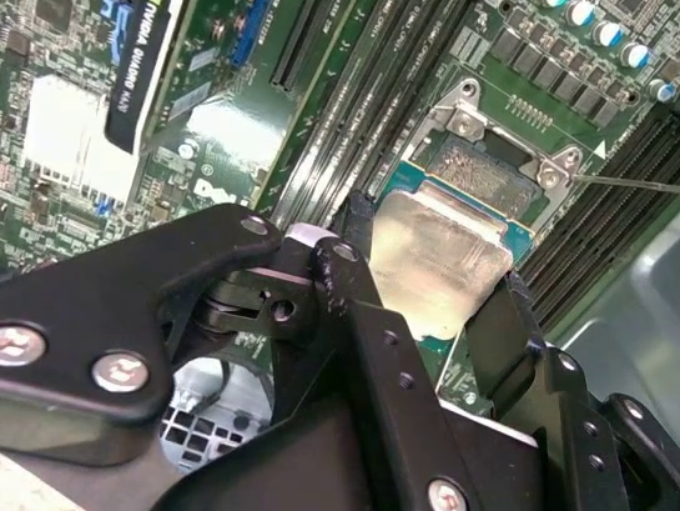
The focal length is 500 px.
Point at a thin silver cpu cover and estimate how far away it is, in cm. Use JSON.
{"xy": [439, 254], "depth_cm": 14.2}
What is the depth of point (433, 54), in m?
0.196
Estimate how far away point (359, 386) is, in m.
0.077
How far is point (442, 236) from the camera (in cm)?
13.9
